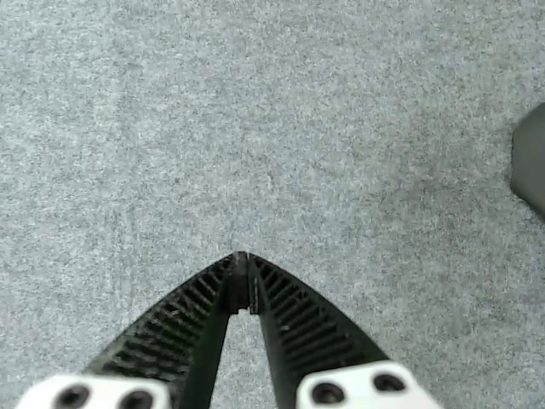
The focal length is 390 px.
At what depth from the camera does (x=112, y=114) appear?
0.34 m

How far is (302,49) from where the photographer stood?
344mm

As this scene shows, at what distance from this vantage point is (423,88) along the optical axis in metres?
0.33

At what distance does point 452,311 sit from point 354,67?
8.51 inches

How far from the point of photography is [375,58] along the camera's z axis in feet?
1.11

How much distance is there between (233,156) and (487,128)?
214 mm

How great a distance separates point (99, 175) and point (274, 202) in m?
0.15

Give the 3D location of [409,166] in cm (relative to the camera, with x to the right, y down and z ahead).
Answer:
(12.2, -2.8, 32.3)

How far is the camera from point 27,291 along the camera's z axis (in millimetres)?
327

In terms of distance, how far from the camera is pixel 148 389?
0.07 m

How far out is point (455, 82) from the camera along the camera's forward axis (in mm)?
332

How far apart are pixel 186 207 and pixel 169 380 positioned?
257 mm

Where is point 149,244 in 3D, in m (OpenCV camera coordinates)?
(-0.095, 0.037, 0.327)

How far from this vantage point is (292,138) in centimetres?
33.2

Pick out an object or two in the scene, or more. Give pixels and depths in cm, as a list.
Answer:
- olive shirt [534,163]: 31.3 cm
